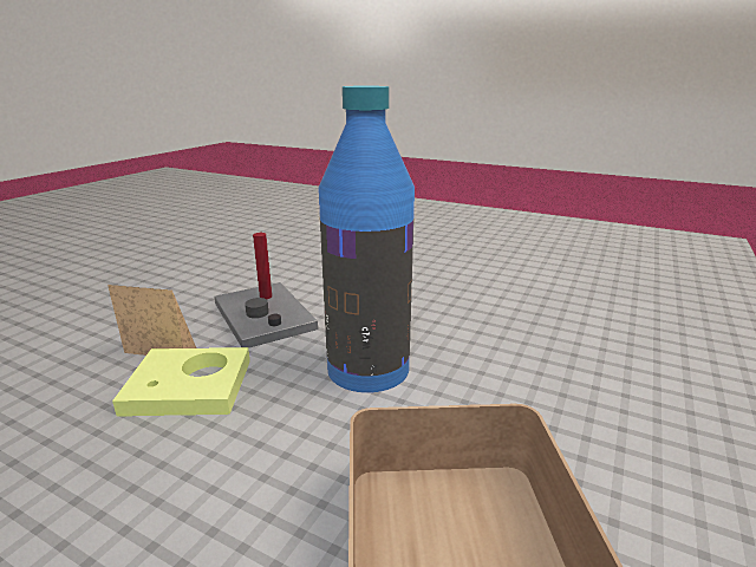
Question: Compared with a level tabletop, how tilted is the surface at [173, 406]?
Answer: 90°.

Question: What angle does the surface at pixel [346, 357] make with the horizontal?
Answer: 90°.

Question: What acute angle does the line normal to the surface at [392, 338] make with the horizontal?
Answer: 0°.

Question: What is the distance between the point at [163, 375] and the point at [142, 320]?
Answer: 62 millimetres.

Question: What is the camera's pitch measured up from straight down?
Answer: 66°.

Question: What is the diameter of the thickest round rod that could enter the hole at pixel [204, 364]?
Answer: 34 millimetres.

